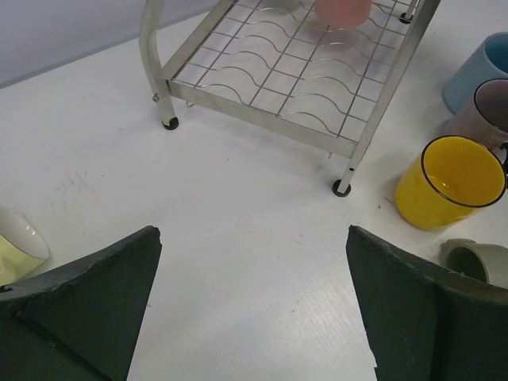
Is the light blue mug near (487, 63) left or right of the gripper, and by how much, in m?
Right 0.297 metres.

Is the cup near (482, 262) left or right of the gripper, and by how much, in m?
Right 0.229 metres.

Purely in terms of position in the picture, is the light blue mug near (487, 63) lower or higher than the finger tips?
Higher.

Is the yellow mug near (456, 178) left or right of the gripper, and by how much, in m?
Right 0.247 metres.

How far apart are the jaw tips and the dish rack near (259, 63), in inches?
Approximately 17.0 inches.

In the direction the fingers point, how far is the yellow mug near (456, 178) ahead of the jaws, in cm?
Approximately 18.0 centimetres.

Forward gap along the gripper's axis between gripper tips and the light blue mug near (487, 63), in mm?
Approximately 304 millimetres.

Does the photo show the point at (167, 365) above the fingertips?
No.

